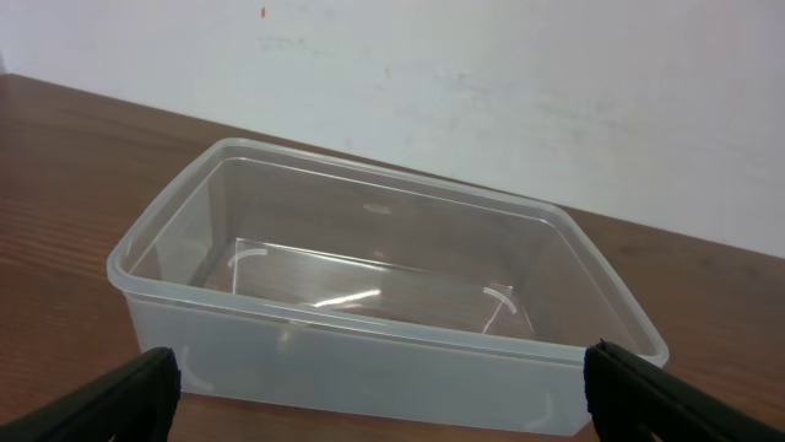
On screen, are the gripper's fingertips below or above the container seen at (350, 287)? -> below
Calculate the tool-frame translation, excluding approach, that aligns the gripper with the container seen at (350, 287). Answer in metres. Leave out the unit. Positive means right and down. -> [-0.041, 0.142]
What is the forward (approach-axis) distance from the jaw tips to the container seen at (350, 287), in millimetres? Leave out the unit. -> 230
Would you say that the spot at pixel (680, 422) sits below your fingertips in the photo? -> yes
